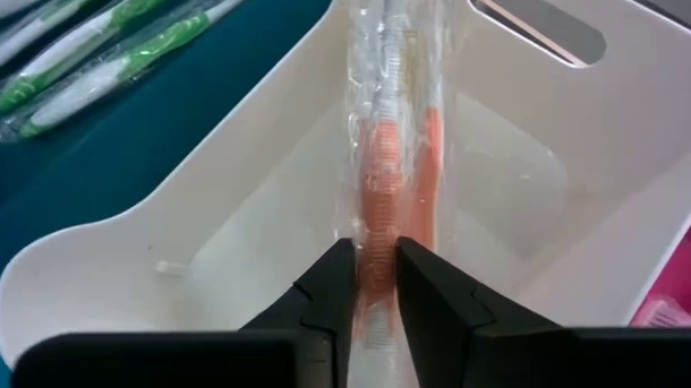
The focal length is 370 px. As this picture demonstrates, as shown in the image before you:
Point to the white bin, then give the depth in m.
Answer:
(530, 208), 0.175 m

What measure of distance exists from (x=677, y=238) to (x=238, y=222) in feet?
0.538

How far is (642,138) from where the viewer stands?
0.434 ft

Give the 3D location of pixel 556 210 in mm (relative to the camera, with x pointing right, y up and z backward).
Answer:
(99, -8, -171)

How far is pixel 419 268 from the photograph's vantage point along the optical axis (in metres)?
0.085

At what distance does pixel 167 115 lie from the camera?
7.87 inches

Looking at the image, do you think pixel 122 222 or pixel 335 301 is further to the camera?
pixel 122 222

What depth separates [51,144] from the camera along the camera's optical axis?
7.93 inches

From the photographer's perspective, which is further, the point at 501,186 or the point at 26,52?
the point at 26,52

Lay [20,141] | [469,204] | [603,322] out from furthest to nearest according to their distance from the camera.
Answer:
[20,141]
[469,204]
[603,322]

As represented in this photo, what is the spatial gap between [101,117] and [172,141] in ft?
0.157

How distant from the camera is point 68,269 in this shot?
4.45 inches

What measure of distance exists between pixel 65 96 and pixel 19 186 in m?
0.053

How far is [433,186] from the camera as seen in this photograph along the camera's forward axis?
11.6 centimetres

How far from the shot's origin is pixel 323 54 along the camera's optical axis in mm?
160

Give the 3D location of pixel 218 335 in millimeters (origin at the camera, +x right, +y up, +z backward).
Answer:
(-12, -14, -36)

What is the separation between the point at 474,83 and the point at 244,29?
131mm

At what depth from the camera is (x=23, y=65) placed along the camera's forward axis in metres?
0.214

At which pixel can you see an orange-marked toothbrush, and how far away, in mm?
(377,129), 109 mm
